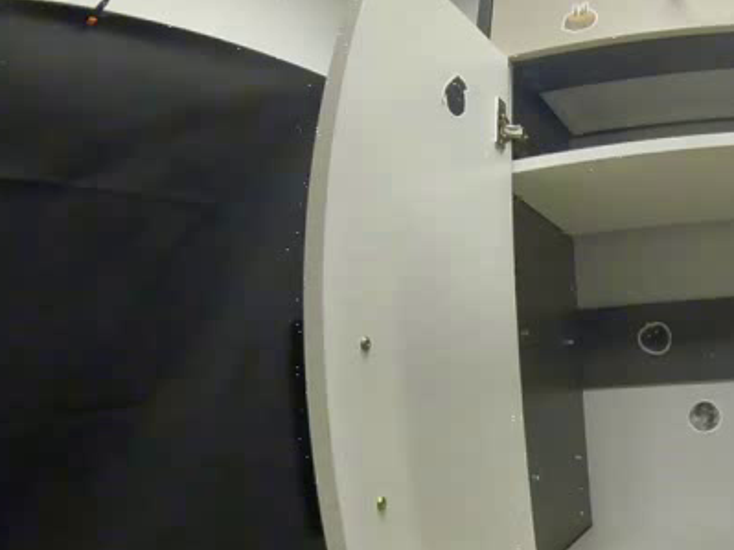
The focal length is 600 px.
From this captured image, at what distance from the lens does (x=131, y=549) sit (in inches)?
30.38

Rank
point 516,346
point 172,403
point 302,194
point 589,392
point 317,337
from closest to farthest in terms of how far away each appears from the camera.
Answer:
point 317,337 → point 516,346 → point 589,392 → point 172,403 → point 302,194

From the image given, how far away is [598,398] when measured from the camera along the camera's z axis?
25.95 inches

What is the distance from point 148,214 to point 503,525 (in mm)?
782

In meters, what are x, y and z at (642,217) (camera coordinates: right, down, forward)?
(0.310, -0.086, 0.631)

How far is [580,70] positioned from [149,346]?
72.2cm

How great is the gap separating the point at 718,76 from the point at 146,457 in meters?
0.940

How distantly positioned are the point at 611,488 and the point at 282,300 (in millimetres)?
669

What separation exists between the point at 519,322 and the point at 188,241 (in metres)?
0.641

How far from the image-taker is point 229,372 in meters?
0.960

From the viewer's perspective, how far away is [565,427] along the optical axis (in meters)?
0.593

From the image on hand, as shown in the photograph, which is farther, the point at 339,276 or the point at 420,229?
the point at 420,229

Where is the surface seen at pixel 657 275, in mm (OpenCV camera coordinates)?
(345, -10, 650)

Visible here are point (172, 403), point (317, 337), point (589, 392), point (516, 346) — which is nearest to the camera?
point (317, 337)

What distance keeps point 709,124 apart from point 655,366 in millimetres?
372

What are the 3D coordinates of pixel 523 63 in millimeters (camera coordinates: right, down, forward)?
(134, -256, 571)

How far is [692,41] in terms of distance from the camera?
1.578 ft

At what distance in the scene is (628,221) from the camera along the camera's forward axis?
25.48 inches

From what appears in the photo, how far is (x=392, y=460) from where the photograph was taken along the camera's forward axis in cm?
31.5

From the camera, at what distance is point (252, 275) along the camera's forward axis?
40.59 inches

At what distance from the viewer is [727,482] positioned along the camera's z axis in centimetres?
54.5

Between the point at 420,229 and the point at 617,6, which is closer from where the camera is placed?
the point at 420,229

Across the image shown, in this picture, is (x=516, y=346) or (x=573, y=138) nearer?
(x=516, y=346)
